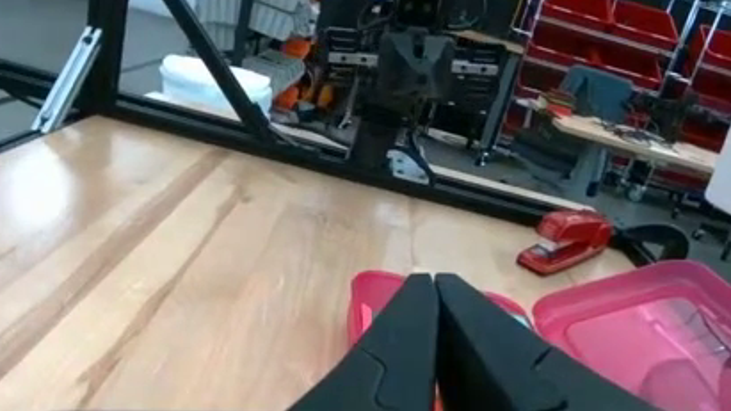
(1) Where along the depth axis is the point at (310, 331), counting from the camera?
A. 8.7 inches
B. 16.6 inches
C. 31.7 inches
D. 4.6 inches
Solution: B. 16.6 inches
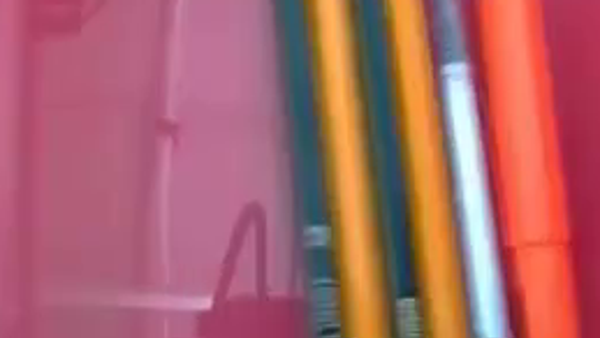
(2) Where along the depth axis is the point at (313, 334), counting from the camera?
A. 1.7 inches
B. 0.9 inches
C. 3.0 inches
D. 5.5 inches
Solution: D. 5.5 inches
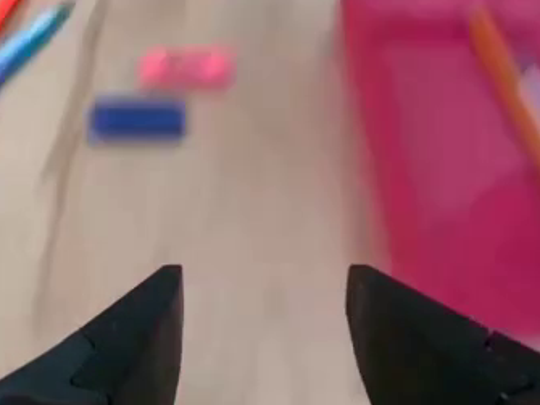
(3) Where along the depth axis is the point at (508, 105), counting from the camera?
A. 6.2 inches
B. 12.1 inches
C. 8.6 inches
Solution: B. 12.1 inches
